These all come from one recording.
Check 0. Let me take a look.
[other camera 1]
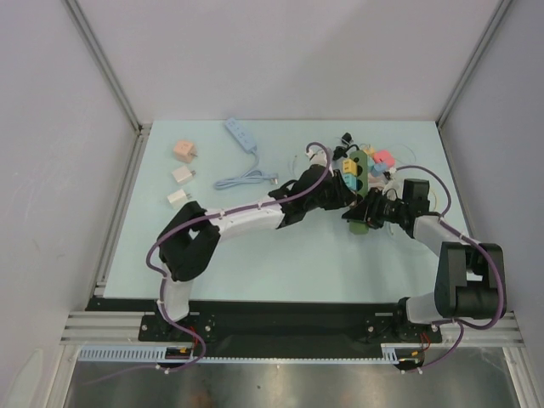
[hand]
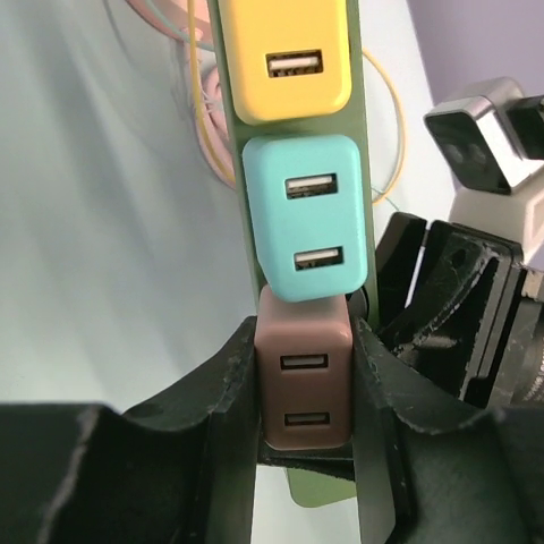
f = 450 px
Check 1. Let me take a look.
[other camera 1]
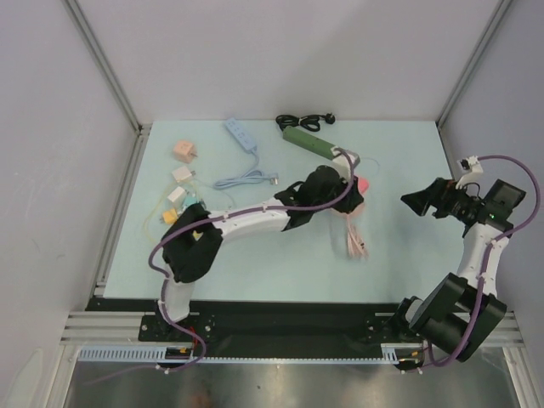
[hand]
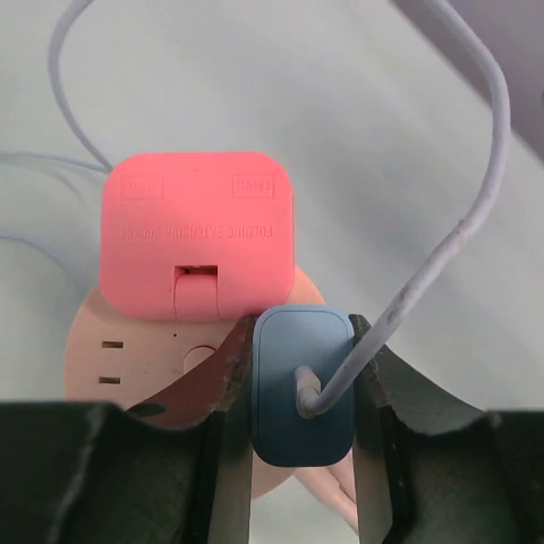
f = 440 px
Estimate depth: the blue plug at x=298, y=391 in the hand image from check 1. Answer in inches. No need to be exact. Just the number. 4
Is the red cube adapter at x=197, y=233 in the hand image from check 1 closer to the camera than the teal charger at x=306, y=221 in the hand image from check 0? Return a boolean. false
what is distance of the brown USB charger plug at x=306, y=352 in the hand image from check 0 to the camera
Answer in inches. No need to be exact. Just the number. 4
